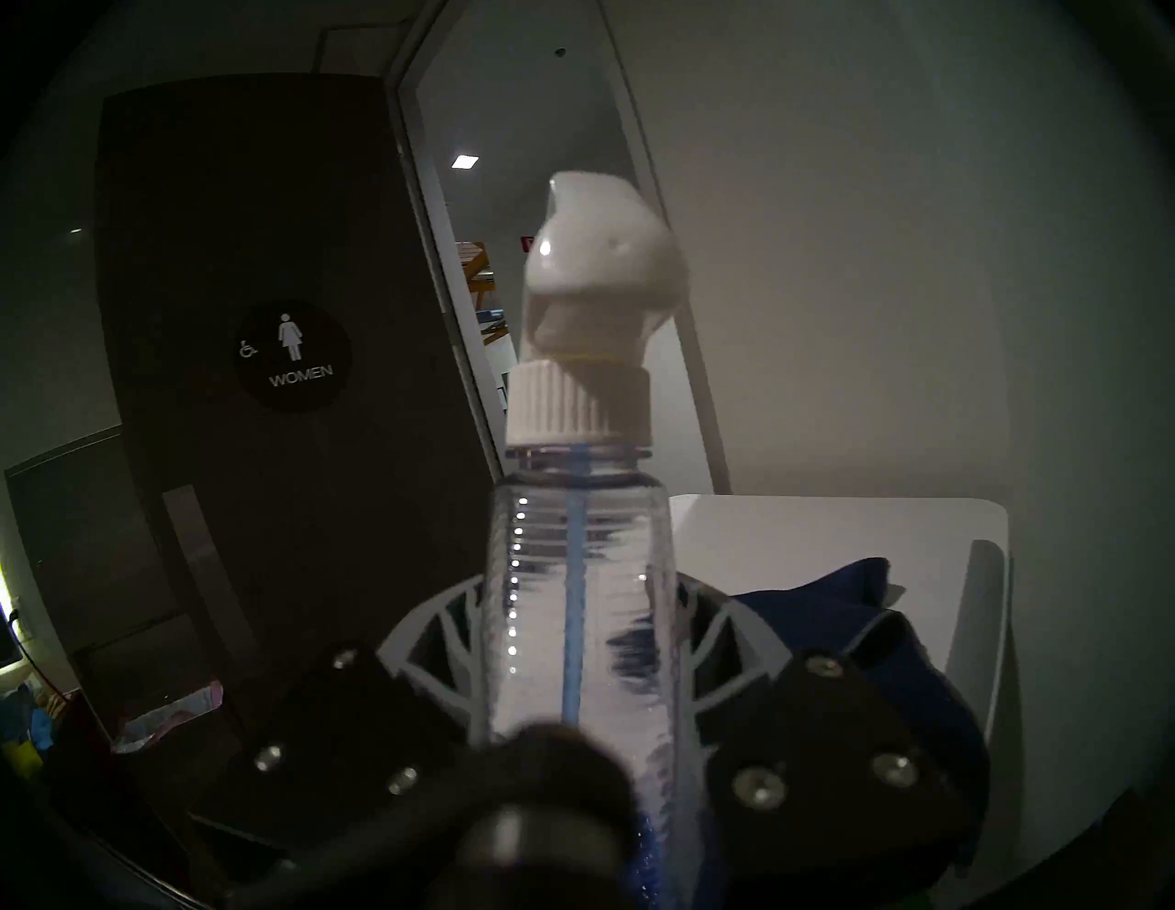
### After the round restroom sign near 291,355 and the bottle near 581,627 trade places, the bottle near 581,627 ends up on which side of where it started in the image, right or left?
Left.

### Does a rightward nudge carry the round restroom sign near 291,355 toward the centre or away from the centre of the image?
Toward the centre.

### If pixel size alone were used to judge real size, would that method overestimate or underestimate the round restroom sign near 291,355 relative to the bottle near 581,627?
Underestimate.

### Which of the round restroom sign near 291,355 or the bottle near 581,627 would a ball rolled straight from the camera at constant speed take longer to hit, if aimed at each in turn?
The round restroom sign.

